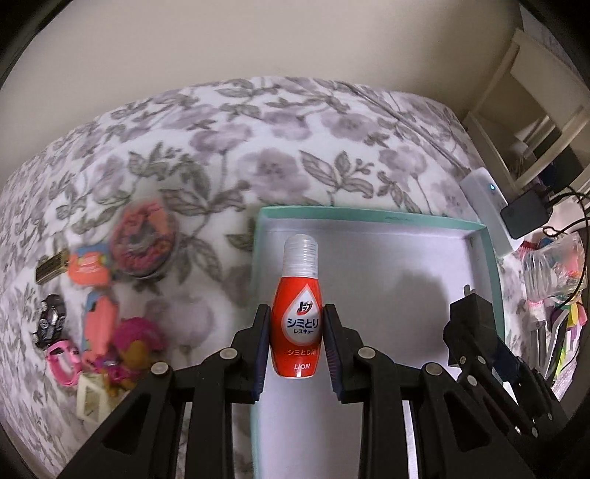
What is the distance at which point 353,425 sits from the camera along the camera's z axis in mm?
138

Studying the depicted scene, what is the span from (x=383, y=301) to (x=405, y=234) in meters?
0.068

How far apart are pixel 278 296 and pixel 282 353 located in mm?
30

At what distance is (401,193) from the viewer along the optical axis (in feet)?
0.706

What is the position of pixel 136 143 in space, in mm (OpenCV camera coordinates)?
(-208, -145, 221)

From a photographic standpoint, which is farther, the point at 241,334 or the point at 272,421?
the point at 272,421

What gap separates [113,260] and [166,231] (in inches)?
2.62

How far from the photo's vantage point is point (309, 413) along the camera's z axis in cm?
14.1

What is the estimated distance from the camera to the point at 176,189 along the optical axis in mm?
200

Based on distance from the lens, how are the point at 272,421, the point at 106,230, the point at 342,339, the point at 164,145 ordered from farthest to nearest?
the point at 164,145 > the point at 106,230 > the point at 272,421 > the point at 342,339

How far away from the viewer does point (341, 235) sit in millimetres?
190

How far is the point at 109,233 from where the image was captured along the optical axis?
0.592ft

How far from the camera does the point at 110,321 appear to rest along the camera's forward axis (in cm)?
14.1

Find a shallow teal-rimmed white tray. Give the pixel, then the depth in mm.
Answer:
(369, 217), 178 mm

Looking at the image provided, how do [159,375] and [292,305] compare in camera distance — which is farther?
[292,305]

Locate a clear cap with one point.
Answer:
(300, 257)

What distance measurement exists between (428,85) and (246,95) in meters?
0.344

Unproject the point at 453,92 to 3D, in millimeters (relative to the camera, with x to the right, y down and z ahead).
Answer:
(327, -331, 289)

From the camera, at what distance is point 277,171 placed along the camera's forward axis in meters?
0.212
